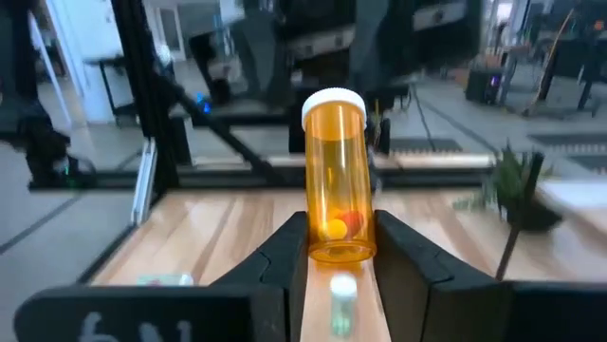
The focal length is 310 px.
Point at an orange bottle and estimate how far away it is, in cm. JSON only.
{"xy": [334, 176], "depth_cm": 10.7}
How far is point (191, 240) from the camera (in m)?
0.480
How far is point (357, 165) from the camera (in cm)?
10.9
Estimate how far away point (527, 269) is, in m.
0.406
